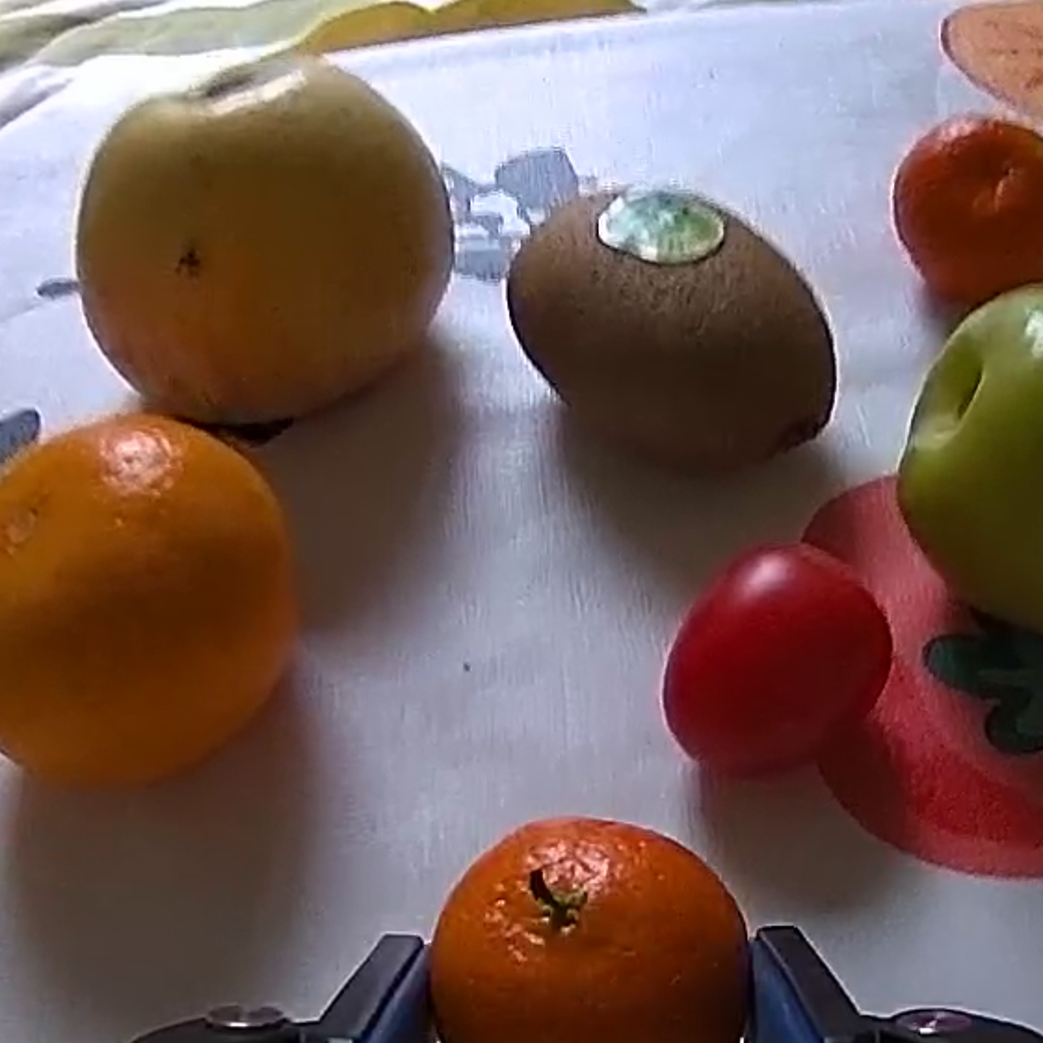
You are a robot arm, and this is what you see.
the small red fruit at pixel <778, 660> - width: 3.5 cm
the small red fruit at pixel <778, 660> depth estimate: 19.5 cm
